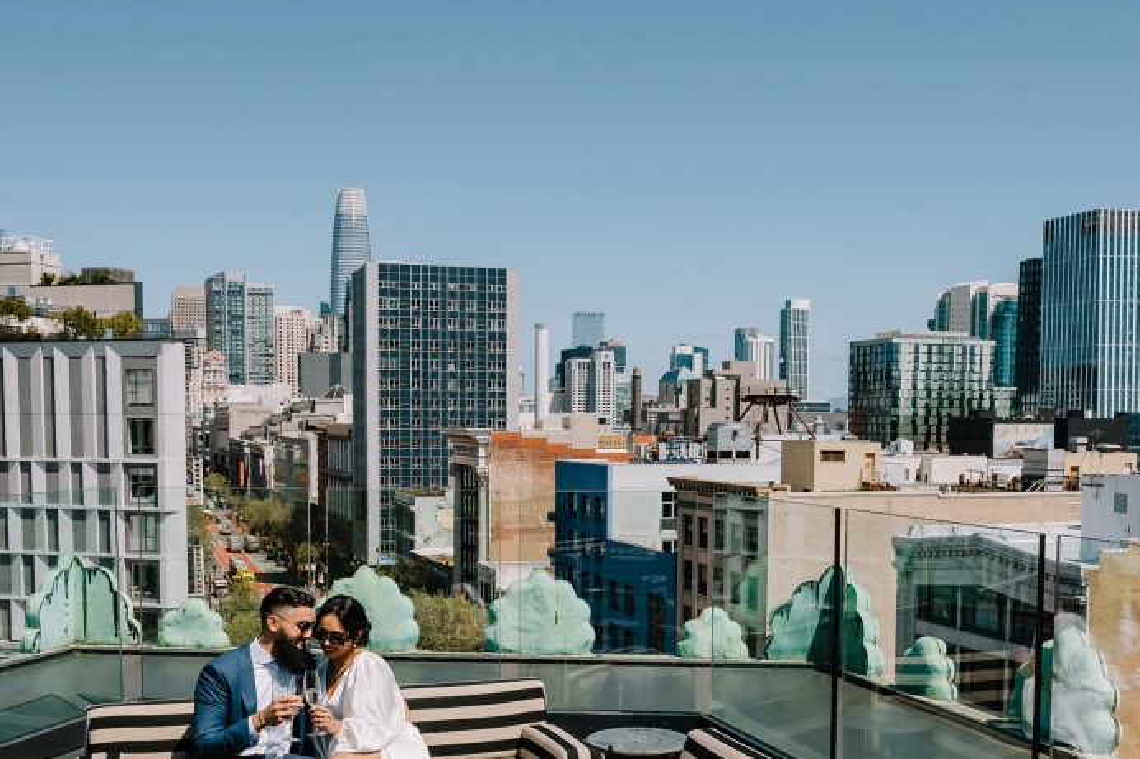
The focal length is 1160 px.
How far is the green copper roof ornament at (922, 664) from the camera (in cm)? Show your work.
Opposite edges: (926, 635), (926, 698)
Actual size ≈ 27.5 cm
Size in pixels = 698 - 635 = 63 px
Depth = focal length × actual size / size in pixels = 1160 × 27.5 / 63 = 506.3 cm
